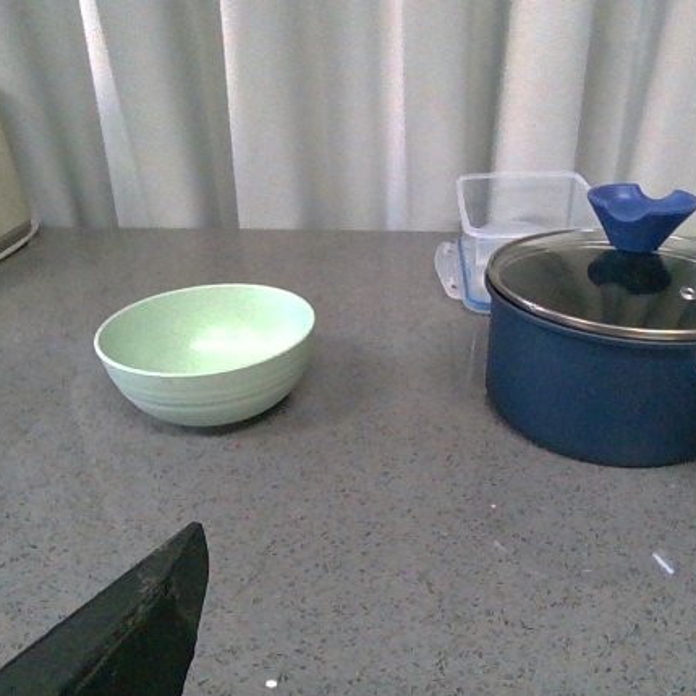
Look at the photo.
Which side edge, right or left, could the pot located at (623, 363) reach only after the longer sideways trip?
left
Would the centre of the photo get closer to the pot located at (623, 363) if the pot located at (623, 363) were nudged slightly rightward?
no
